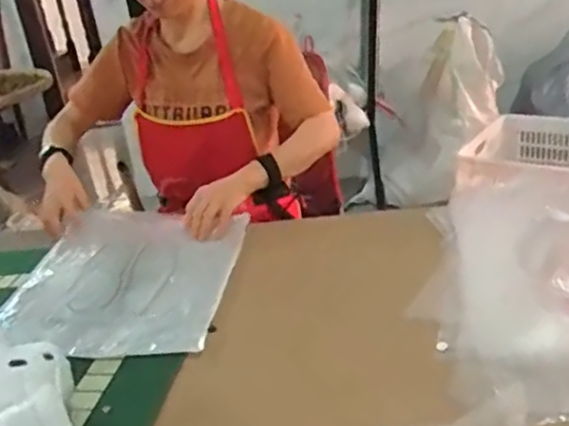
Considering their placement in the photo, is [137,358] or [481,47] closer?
[137,358]

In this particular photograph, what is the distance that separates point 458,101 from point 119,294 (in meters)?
1.521

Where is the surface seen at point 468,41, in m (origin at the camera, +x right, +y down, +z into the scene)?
(0.590, -0.551, 2.058)

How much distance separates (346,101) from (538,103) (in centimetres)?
65.3

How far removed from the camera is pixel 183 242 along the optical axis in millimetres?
1030

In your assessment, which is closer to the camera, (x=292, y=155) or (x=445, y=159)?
(x=292, y=155)

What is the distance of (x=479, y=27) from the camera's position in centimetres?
219.2

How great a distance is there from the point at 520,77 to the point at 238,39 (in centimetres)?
160.2

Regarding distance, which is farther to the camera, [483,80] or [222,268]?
[483,80]

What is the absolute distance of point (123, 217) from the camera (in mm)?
1140

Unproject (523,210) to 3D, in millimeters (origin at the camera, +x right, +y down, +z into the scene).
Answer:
(363, -4, 967)

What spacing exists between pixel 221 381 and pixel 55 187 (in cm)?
58.2

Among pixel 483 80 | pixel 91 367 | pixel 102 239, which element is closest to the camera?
pixel 91 367

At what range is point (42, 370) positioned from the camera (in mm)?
673

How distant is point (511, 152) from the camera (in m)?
2.089

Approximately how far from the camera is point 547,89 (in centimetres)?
214.3

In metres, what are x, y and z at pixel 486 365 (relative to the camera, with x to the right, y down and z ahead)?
(0.218, 0.165, 0.687)

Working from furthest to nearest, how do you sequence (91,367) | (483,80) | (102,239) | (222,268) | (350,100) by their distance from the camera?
(350,100) > (483,80) > (102,239) > (222,268) > (91,367)

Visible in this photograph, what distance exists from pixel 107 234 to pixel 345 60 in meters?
1.655

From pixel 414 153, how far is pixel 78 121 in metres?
1.480

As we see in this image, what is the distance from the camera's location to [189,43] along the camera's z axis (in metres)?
1.189

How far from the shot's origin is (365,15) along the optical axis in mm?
2146

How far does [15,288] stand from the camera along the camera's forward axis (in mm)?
978
